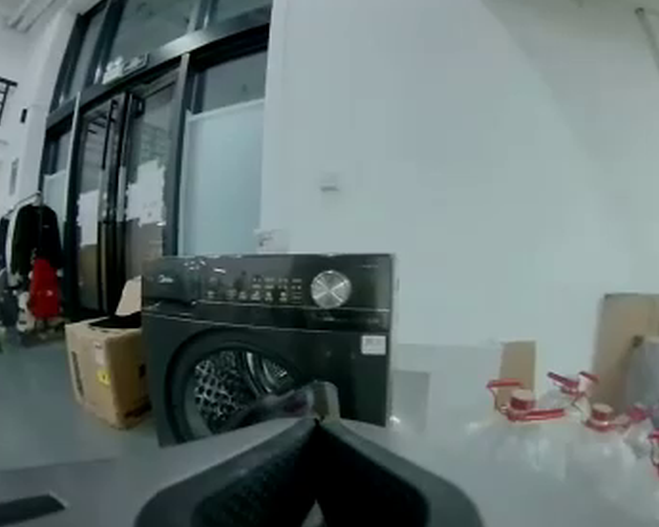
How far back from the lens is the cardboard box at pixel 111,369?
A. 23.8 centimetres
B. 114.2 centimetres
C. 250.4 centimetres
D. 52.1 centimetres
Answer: B
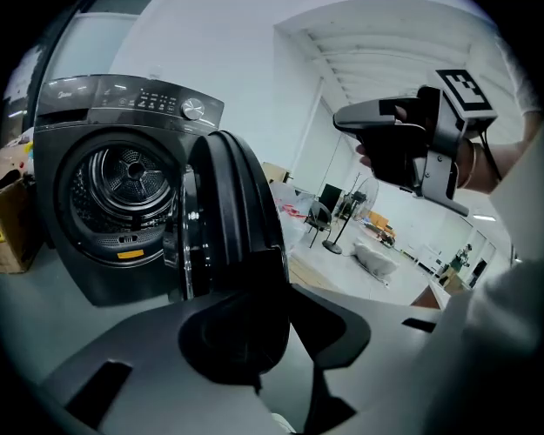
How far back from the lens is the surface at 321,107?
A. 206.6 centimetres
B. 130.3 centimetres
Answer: A
